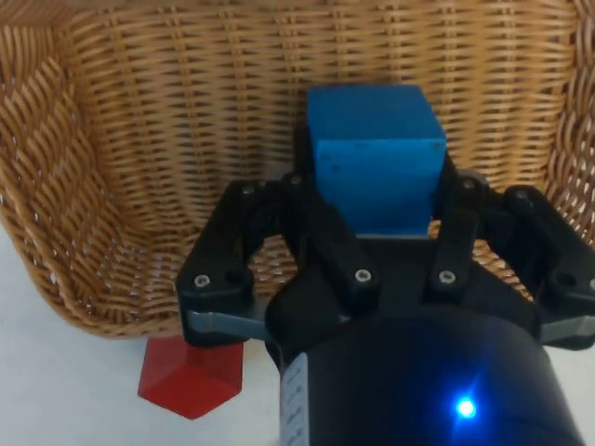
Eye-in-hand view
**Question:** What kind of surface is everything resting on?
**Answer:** Everything is resting on a plain, pale grey or white surface.

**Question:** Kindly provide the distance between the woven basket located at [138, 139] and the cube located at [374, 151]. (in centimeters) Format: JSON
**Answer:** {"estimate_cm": 14.4}

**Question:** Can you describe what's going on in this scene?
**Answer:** A black robotic gripper with a glowing blue light has a blue block between its fingers, over a tan woven basket. A red block sits outside the basket on a pale surface.

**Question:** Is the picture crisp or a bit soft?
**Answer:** A bit soft and blurry.

